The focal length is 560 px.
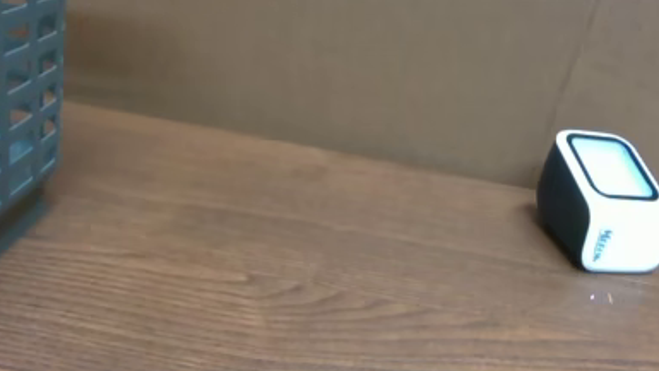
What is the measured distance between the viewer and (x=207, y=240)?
0.433 meters

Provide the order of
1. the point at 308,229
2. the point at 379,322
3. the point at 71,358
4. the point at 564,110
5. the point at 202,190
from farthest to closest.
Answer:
the point at 564,110
the point at 202,190
the point at 308,229
the point at 379,322
the point at 71,358

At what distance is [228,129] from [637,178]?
1.398 feet

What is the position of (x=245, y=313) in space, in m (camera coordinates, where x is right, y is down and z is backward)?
(-0.055, 0.084, -0.363)

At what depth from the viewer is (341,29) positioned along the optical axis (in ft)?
1.898

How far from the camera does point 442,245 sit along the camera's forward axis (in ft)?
1.556

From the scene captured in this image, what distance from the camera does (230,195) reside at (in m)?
0.498

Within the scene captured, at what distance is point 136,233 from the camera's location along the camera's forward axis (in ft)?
1.397

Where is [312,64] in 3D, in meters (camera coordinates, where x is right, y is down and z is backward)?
(-0.017, -0.127, -0.599)

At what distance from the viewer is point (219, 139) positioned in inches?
23.63

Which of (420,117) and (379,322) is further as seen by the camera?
(420,117)

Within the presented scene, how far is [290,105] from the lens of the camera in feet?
2.038

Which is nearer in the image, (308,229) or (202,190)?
(308,229)

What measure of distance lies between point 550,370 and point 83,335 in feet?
0.959

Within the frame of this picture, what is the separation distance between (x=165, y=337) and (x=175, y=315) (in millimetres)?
21

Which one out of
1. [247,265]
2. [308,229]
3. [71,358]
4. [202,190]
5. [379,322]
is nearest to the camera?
[71,358]

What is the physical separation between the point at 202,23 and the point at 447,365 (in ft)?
1.414

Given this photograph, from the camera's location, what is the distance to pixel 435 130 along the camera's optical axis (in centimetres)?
60.8

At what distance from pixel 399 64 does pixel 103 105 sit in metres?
0.337

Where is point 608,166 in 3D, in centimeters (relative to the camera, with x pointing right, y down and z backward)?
(25.1, -1.7, -48.7)

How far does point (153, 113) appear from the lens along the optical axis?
651 millimetres

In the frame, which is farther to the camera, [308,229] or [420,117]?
[420,117]

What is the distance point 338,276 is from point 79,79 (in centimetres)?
41.0
